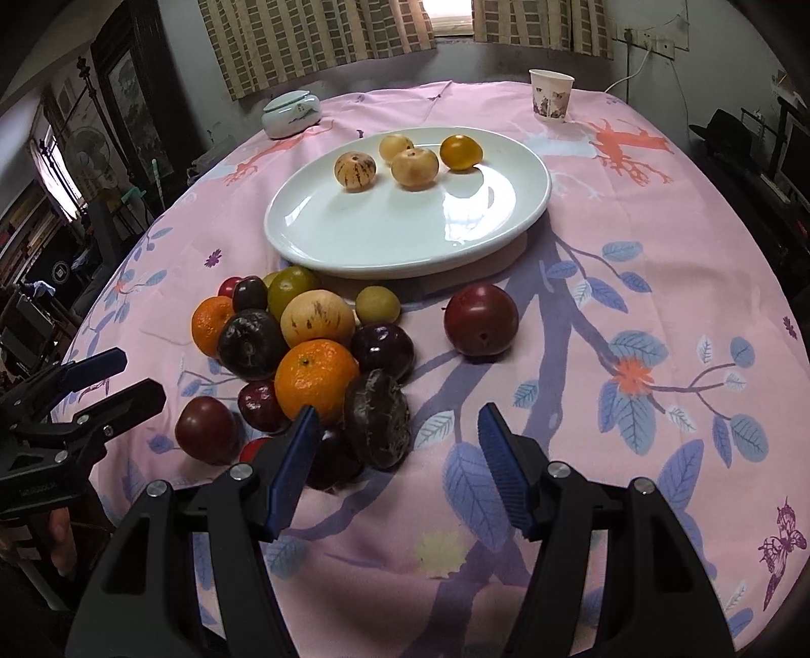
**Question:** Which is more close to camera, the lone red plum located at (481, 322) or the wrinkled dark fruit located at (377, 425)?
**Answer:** the wrinkled dark fruit

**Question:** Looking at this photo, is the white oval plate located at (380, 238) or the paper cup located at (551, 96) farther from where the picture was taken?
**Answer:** the paper cup

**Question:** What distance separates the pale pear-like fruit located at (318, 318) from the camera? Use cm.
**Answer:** ~15.7 cm

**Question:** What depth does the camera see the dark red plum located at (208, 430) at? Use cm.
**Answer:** ~14.2 cm

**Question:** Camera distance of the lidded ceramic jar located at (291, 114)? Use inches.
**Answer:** ~19.6 in

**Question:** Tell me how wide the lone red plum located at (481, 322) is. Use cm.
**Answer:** ~3.9 cm

